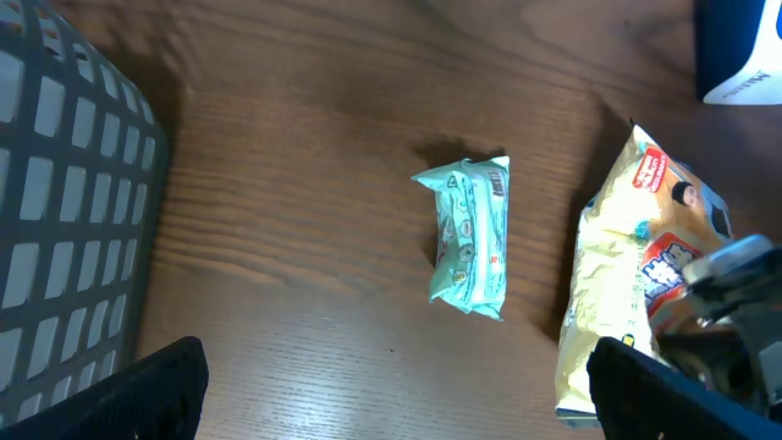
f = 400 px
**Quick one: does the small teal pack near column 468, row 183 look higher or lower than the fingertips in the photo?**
The small teal pack near column 468, row 183 is higher in the photo.

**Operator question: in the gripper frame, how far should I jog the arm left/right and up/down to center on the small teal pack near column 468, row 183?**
The sideways and vertical offset from the gripper's axis to the small teal pack near column 468, row 183 is 53 mm to the right and 28 mm down.

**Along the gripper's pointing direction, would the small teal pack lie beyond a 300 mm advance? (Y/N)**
N

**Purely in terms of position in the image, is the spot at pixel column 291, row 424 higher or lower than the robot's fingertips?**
The spot at pixel column 291, row 424 is lower in the image.

